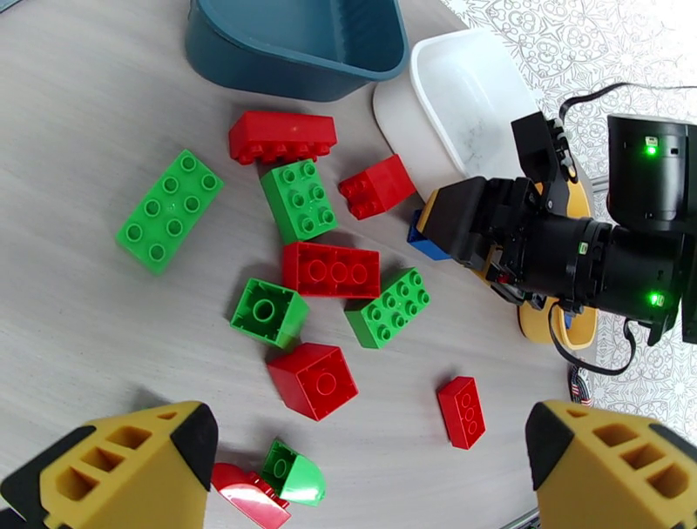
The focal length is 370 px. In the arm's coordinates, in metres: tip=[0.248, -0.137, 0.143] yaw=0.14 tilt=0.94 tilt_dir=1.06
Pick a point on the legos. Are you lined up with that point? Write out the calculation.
Legos: pixel (332, 267)
Where the gripper would land, going straight down: (211, 378)
Offset right in the image ≈ 0.069 m
Offset up in the image ≈ 0.071 m
Image right, in the arm's axes = (cos(yaw), sin(yaw)) = (cos(0.14), sin(0.14)) = (0.990, 0.140)
Image up, in the arm's axes = (-sin(yaw), cos(yaw)) = (-0.140, 0.990)
Move = offset right × image right + offset up × image up = 0.069 × (0.990, 0.140) + 0.071 × (-0.140, 0.990) = (0.058, 0.080) m
Target = tip + move = (0.248, -0.137) + (0.058, 0.080) = (0.306, -0.057) m
Length of the move = √(0.058² + 0.080²) = 0.099 m
Lined up (within 0.02 m)? 0.099 ≥ 0.02, so no
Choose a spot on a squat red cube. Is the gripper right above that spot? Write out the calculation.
Squat red cube: pixel (312, 380)
Where the gripper would land, going straight down: (211, 378)
Offset right in the image ≈ 0.046 m
Offset up in the image ≈ 0.004 m
Image right, in the arm's axes = (cos(yaw), sin(yaw)) = (cos(0.14), sin(0.14)) = (0.990, 0.140)
Image up, in the arm's axes = (-sin(yaw), cos(yaw)) = (-0.140, 0.990)
Move = offset right × image right + offset up × image up = 0.046 × (0.990, 0.140) + 0.004 × (-0.140, 0.990) = (0.045, 0.010) m
Target = tip + move = (0.248, -0.137) + (0.045, 0.010) = (0.293, -0.127) m
Length of the move = √(0.045² + 0.010²) = 0.046 m
Lined up (within 0.02 m)? 0.046 ≥ 0.02, so no
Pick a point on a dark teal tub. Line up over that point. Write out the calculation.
Dark teal tub: pixel (287, 60)
Where the gripper would land, going straight down: (211, 378)
Offset right in the image ≈ 0.001 m
Offset up in the image ≈ 0.169 m
Image right, in the arm's axes = (cos(yaw), sin(yaw)) = (cos(0.14), sin(0.14)) = (0.990, 0.140)
Image up, in the arm's axes = (-sin(yaw), cos(yaw)) = (-0.140, 0.990)
Move = offset right × image right + offset up × image up = 0.001 × (0.990, 0.140) + 0.169 × (-0.140, 0.990) = (-0.023, 0.167) m
Target = tip + move = (0.248, -0.137) + (-0.023, 0.167) = (0.225, 0.030) m
Length of the move = √((-0.023)² + 0.167²) = 0.169 m
Lined up before the move (within 0.02 m)? 0.169 ≥ 0.02, so no
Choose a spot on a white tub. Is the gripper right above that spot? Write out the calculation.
White tub: pixel (470, 96)
Where the gripper would land, going straight down: (211, 378)
Offset right in the image ≈ 0.276 m
Offset up in the image ≈ 0.316 m
Image right, in the arm's axes = (cos(yaw), sin(yaw)) = (cos(0.14), sin(0.14)) = (0.990, 0.140)
Image up, in the arm's axes = (-sin(yaw), cos(yaw)) = (-0.140, 0.990)
Move = offset right × image right + offset up × image up = 0.276 × (0.990, 0.140) + 0.316 × (-0.140, 0.990) = (0.229, 0.351) m
Target = tip + move = (0.248, -0.137) + (0.229, 0.351) = (0.477, 0.214) m
Length of the move = √(0.229² + 0.351²) = 0.419 m
Lined up (within 0.02 m)? 0.419 ≥ 0.02, so no
